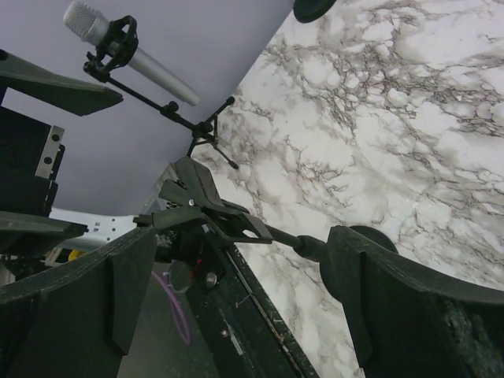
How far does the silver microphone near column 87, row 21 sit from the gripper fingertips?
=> around 43.6 centimetres
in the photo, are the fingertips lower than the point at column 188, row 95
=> yes
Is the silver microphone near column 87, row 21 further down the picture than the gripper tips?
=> no
